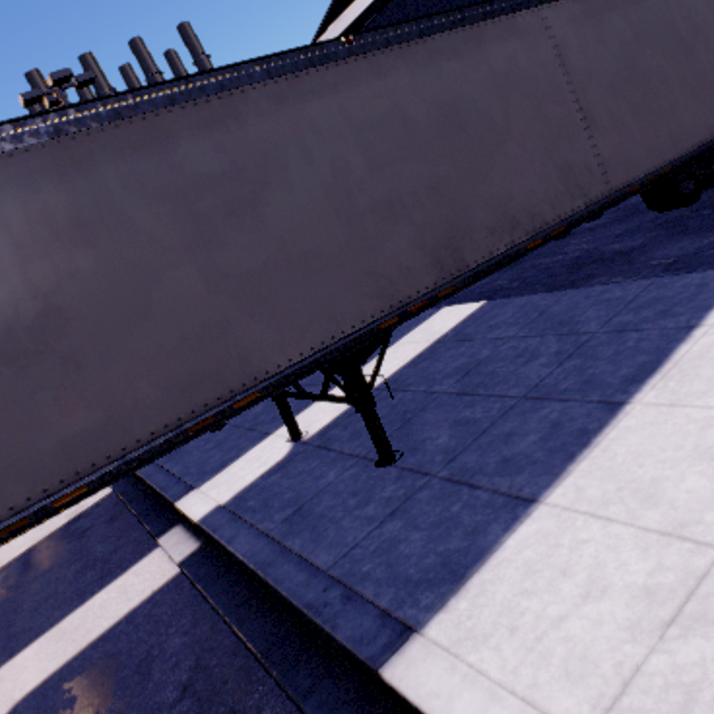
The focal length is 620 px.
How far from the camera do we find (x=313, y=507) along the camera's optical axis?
622 cm

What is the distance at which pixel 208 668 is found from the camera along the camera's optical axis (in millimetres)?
5210

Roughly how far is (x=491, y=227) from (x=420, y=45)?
6.95 ft

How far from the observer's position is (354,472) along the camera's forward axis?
6487 mm

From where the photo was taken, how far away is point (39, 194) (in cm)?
454

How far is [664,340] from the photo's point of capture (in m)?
5.81

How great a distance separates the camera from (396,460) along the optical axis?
6.22m

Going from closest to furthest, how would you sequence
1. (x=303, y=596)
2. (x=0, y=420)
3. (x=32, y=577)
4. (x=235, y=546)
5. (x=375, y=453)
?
(x=0, y=420) < (x=303, y=596) < (x=235, y=546) < (x=375, y=453) < (x=32, y=577)

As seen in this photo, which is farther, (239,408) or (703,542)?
(239,408)

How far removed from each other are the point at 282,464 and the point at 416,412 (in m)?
1.79

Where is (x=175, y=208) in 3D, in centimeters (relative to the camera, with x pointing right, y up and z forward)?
(-154, 126, 506)

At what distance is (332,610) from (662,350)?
358 cm

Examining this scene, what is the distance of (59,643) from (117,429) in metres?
3.46

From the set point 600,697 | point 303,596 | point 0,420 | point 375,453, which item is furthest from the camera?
point 375,453

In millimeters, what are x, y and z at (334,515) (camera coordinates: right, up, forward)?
(-222, -1406, 5870)

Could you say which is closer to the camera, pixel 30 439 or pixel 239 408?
pixel 30 439

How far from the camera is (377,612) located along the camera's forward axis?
14.2 feet

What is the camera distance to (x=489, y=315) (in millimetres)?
9016

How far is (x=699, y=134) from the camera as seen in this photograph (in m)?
8.73

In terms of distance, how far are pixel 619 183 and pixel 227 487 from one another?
624cm

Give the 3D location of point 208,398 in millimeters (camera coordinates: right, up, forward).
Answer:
(-1251, -328, 5206)

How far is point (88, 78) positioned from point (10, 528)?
18875mm

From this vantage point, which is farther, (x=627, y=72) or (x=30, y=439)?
(x=627, y=72)
